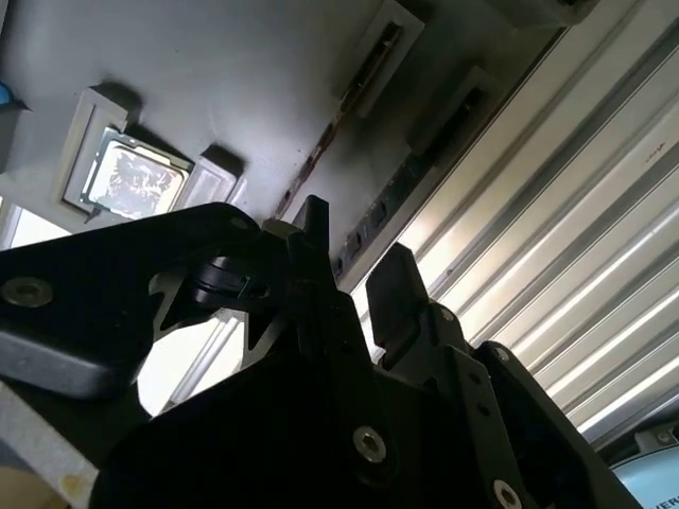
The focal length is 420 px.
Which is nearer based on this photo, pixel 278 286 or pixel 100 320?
pixel 100 320

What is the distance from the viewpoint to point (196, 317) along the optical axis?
94 mm

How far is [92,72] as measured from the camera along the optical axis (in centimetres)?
16.3

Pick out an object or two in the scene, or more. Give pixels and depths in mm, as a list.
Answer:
- ram (396, 188): 173 mm

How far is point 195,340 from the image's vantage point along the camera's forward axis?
0.234 m

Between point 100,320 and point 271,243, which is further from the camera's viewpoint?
point 271,243

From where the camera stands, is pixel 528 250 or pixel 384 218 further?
pixel 528 250

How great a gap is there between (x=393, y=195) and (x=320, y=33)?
0.220 ft

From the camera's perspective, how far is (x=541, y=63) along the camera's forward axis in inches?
6.41

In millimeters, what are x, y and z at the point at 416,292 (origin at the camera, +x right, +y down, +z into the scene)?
(23, 11, 124)

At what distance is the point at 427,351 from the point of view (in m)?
0.105

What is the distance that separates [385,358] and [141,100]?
13.9 centimetres

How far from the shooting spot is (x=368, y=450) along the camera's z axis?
62mm

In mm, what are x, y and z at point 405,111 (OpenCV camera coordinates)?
(27, -57, 169)

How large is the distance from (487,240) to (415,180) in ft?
0.204

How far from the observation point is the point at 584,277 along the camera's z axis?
0.684 ft

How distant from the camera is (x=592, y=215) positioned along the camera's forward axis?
19.3cm

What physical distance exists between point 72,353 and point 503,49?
0.553ft
